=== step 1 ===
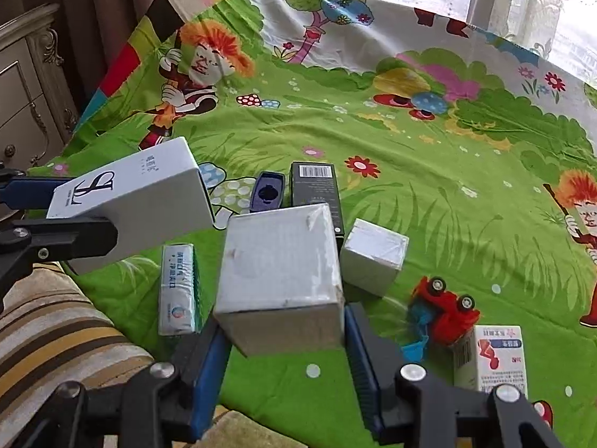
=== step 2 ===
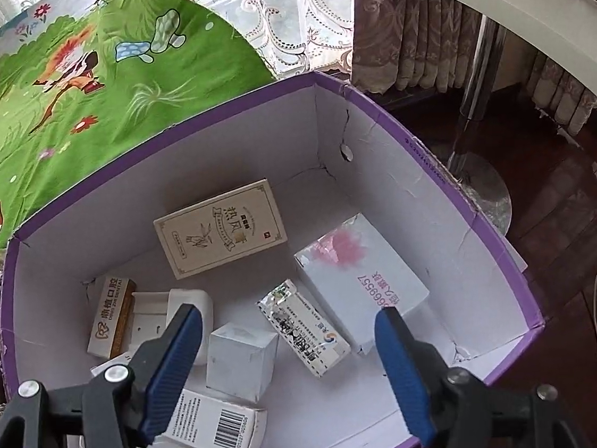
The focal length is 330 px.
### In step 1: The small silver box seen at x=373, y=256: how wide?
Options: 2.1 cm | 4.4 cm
4.4 cm

